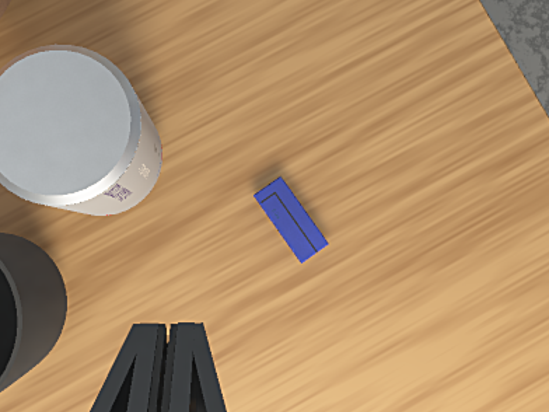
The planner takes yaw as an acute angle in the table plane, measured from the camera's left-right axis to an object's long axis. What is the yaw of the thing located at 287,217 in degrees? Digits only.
55

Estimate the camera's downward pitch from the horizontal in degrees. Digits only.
84

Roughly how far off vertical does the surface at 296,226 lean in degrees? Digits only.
90

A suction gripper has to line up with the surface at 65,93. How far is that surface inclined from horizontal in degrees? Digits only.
0

